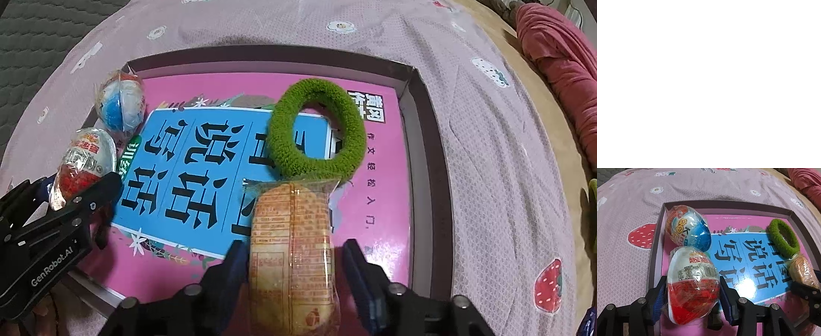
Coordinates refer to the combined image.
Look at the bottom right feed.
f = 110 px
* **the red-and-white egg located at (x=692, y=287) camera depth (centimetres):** 9
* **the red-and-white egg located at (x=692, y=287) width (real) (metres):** 0.05
